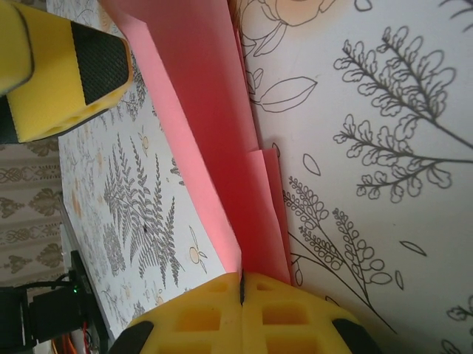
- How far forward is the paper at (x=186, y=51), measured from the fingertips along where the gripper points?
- About 2.6 centimetres.
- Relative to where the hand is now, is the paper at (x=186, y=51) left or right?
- Left.
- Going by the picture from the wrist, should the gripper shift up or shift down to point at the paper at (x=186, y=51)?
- Up.
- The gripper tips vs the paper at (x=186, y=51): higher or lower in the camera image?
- Lower.
